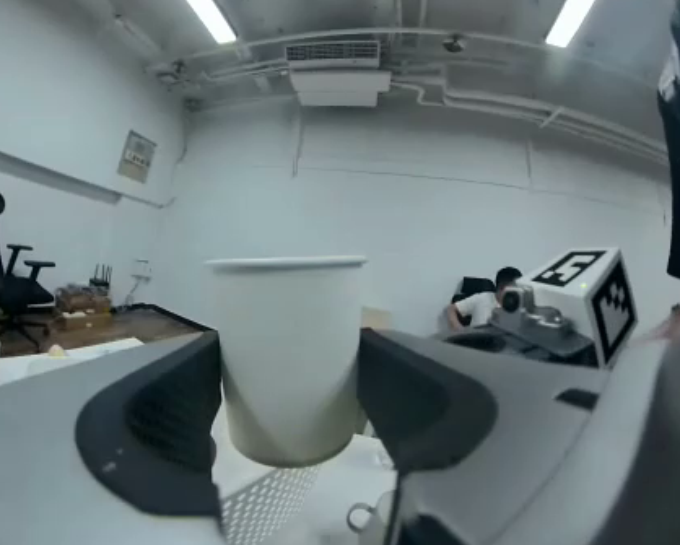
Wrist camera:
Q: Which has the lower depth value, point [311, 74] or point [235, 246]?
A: Point [311, 74] is closer to the camera.
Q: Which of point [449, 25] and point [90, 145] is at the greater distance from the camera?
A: Point [449, 25] lies farther out.
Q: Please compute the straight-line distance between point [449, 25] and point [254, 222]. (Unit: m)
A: Roughly 2.95 meters.
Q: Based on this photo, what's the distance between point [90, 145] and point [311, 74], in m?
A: About 2.38 meters apart.
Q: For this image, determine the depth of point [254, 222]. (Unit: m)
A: Maybe 2.57 meters.
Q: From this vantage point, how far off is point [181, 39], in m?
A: Approximately 1.52 meters.
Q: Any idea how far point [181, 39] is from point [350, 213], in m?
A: Close to 2.76 meters.
